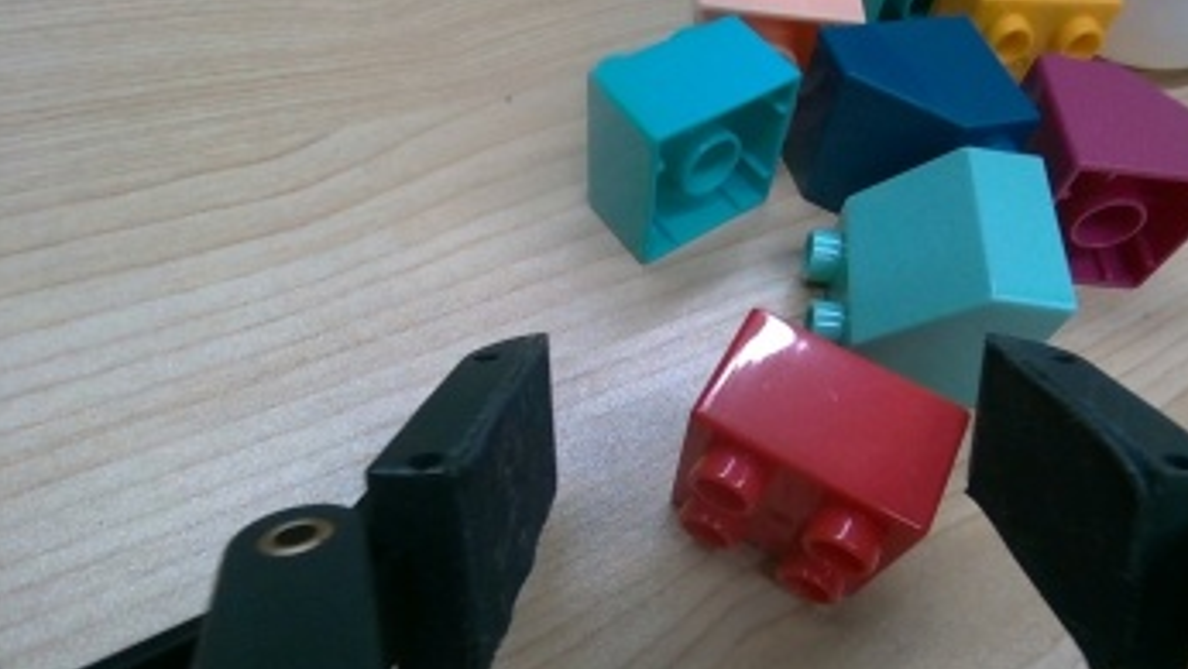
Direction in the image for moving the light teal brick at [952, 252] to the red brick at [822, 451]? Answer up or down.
Down

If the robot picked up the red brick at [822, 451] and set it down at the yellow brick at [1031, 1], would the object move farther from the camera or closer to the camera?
Farther

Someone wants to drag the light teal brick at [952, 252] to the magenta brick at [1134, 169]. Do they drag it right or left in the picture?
Right

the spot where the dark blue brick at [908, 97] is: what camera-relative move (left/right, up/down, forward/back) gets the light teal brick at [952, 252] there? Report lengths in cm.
Left: 0.3 cm / up: 2.8 cm / forward: 1.3 cm

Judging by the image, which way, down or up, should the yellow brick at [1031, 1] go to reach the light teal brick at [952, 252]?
Down

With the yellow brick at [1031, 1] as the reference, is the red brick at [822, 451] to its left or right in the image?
Left

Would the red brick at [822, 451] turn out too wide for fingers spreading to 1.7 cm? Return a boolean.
True

